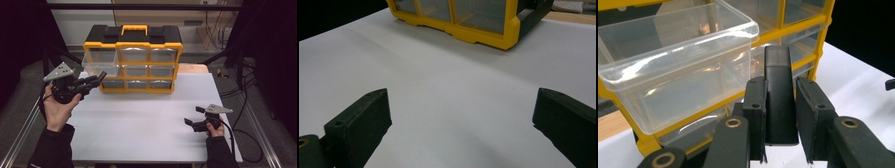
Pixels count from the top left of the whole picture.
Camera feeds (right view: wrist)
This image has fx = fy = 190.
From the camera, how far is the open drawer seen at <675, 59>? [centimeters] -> 13 centimeters
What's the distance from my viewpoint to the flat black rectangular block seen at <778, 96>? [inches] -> 5 inches
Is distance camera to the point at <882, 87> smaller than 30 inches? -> yep
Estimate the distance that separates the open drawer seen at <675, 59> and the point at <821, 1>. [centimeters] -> 32 centimeters
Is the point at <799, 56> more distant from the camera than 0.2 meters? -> yep
